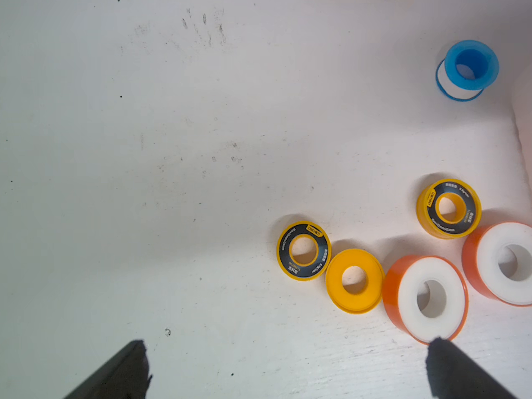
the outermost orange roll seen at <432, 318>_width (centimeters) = 7.6
